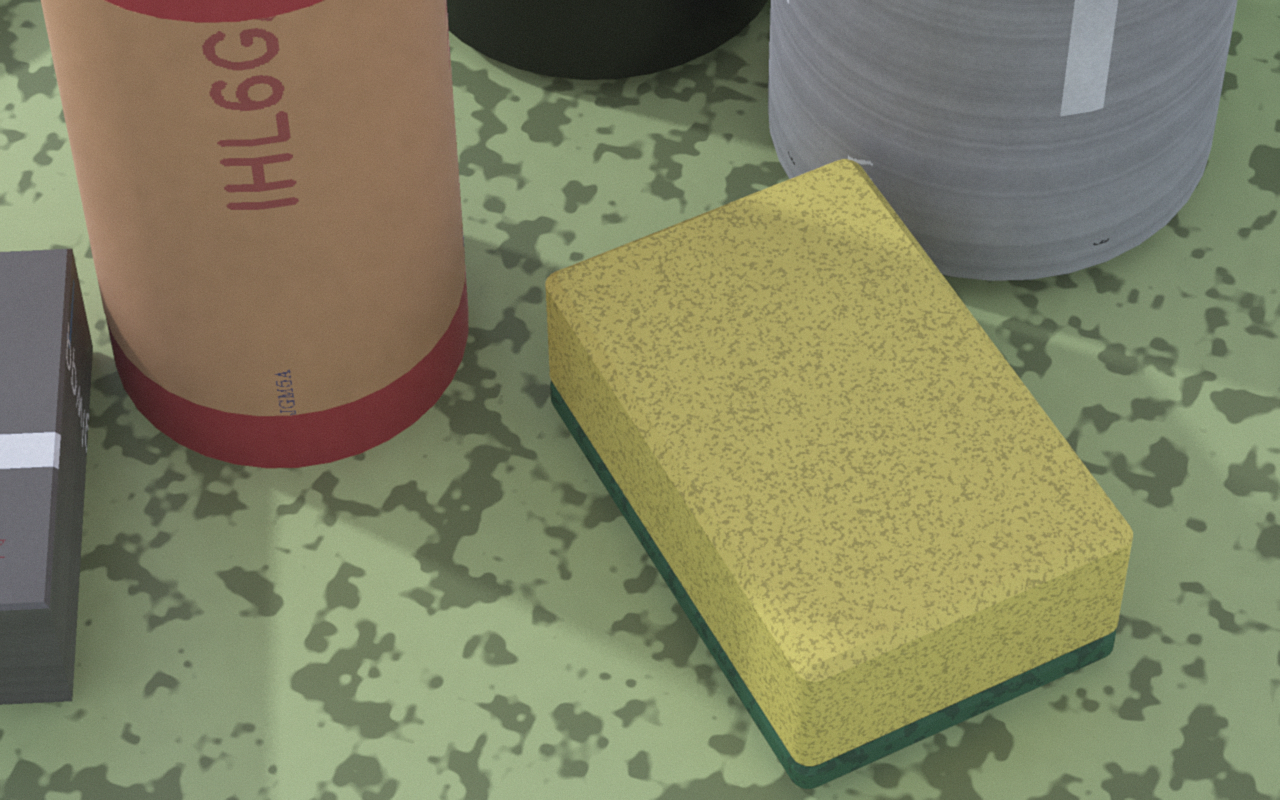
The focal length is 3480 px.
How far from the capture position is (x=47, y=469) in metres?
0.573

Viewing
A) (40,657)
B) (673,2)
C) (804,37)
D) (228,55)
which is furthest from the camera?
(673,2)

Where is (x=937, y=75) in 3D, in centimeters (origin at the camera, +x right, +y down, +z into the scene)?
(5.0, -5.5, 58.8)

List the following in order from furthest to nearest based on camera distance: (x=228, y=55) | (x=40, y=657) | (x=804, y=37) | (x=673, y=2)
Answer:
(x=673, y=2)
(x=804, y=37)
(x=40, y=657)
(x=228, y=55)

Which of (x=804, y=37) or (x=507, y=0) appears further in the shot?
(x=507, y=0)

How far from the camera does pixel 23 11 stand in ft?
2.225

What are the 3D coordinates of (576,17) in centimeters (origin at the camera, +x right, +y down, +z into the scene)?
(-1.2, -7.1, 64.7)

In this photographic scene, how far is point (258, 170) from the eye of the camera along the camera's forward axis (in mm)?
547

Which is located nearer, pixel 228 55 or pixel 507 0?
pixel 228 55

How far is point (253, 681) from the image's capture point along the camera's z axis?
0.581 metres

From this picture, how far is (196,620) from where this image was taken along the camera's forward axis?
0.589 meters

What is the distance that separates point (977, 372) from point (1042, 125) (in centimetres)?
4.8

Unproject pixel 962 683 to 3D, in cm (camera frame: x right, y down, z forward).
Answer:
(5.2, 4.6, 56.4)

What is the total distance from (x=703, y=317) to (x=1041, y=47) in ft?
0.236

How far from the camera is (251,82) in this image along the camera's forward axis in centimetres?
53.2

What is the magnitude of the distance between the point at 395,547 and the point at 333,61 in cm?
10.0

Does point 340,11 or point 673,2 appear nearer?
point 340,11

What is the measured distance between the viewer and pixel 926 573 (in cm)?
55.1

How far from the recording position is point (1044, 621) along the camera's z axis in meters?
0.562

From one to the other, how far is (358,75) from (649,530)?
0.098 m

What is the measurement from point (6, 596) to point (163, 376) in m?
0.057

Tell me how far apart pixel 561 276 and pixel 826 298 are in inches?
1.77

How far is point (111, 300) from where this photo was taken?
0.596 metres
